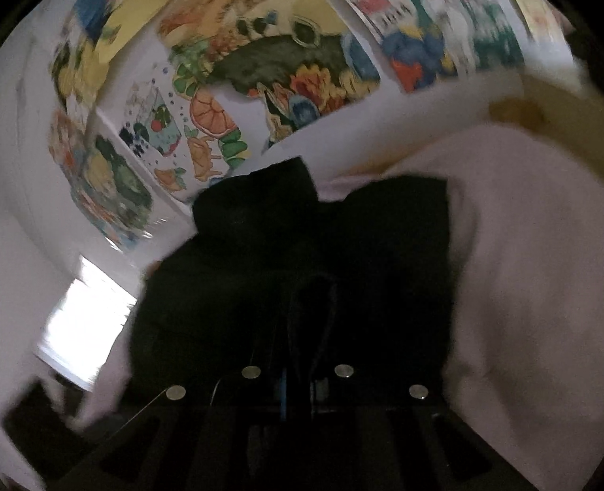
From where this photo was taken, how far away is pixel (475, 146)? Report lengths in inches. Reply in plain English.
I'd say 8.0 in.

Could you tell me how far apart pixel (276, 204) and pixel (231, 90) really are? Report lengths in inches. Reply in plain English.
Somewhere around 9.4 in.

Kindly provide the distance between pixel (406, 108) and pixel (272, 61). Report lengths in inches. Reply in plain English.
Somewhere around 8.7 in.

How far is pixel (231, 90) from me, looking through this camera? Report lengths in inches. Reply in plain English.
That's 13.5 in.

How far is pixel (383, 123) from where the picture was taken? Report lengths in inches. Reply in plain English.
Roughly 13.4 in.

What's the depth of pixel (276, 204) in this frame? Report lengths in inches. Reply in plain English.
It's about 11.8 in away.

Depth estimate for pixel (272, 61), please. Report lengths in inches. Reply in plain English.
11.8 in from the camera.

